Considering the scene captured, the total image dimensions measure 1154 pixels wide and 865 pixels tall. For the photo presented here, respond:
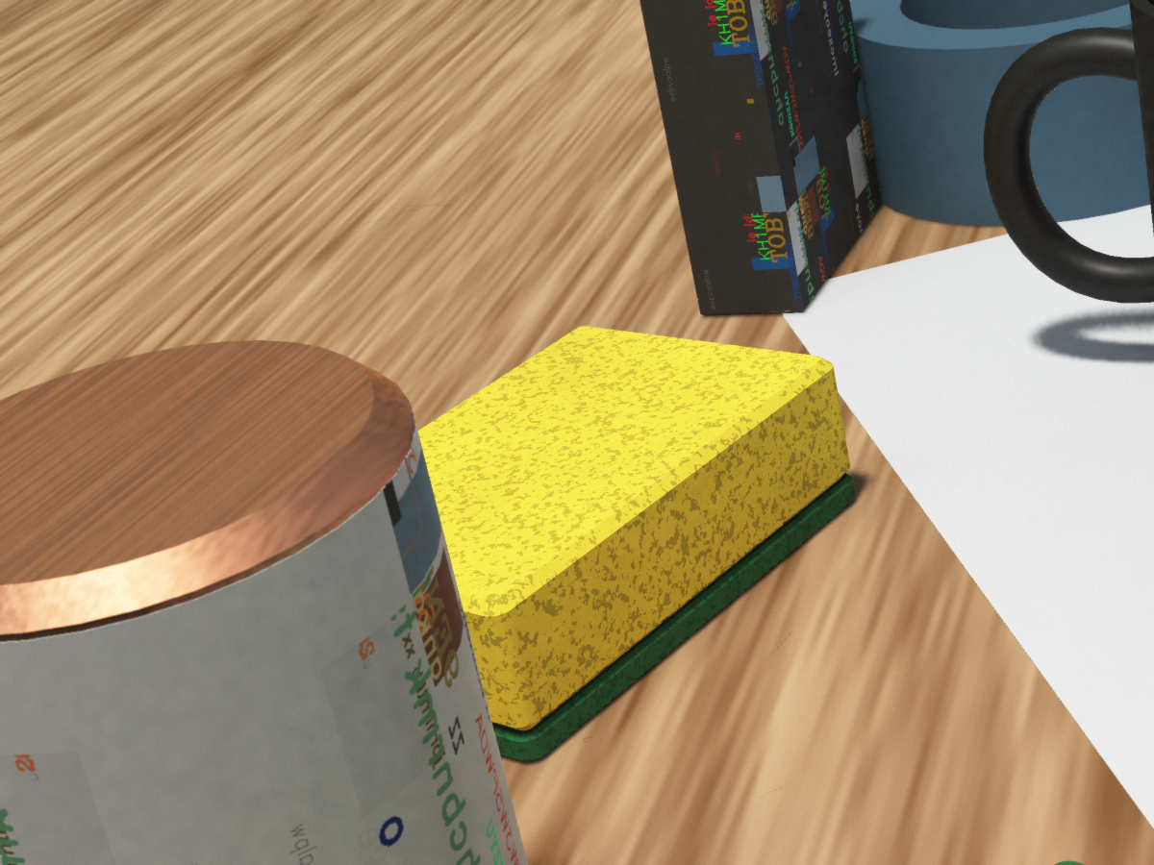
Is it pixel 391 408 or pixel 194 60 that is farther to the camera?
pixel 194 60

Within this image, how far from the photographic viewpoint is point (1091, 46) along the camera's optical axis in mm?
470

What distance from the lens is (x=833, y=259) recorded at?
58.8 cm

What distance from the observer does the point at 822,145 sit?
58.2 cm

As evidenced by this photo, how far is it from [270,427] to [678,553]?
0.160 meters

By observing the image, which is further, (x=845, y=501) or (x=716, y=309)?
(x=716, y=309)

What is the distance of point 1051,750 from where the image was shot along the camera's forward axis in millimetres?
379

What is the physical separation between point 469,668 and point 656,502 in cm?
13.2

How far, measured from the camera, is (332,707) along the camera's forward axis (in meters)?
0.268

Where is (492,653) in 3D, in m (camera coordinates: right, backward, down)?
(-0.015, -0.398, 0.038)

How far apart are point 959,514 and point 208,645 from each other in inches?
9.19

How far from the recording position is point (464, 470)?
446 millimetres

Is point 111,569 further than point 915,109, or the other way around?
point 915,109

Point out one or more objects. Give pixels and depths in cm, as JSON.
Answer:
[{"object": "sponge", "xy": [623, 508], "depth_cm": 41.8}]

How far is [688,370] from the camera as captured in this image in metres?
0.468

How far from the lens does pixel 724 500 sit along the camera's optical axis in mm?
438

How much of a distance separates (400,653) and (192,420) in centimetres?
4.1

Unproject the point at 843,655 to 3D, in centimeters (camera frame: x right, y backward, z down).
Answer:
(4.9, -41.9, 4.1)
